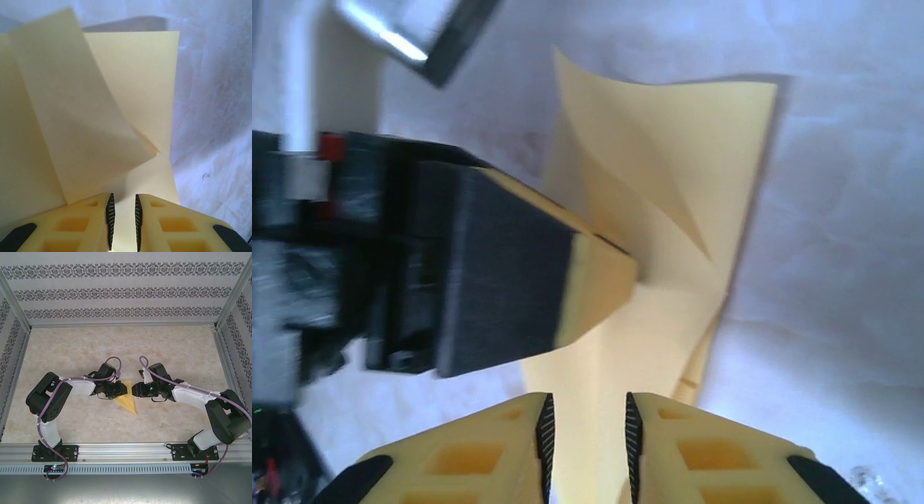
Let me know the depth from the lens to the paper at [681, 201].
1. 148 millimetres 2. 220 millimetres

1.

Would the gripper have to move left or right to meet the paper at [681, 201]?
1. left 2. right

2.

